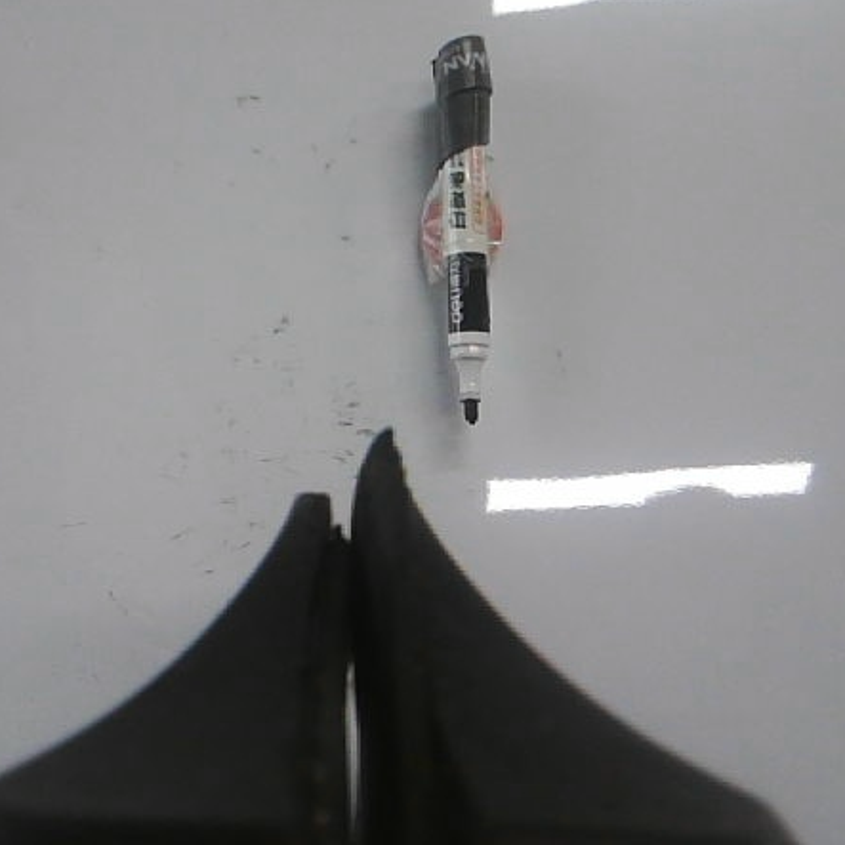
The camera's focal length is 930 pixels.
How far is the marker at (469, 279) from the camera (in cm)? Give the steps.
Real span ≈ 13.8 cm
Endpoints: (461, 39), (474, 422)
Span in the image = √((474 - 461)² + (422 - 39)²) = 383 px
Depth = focal length × real span / span in the image = 930 × 13.8 / 383 = 33.5 cm
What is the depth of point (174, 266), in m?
0.36
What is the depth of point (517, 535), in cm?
33.0
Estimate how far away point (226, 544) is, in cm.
33.8
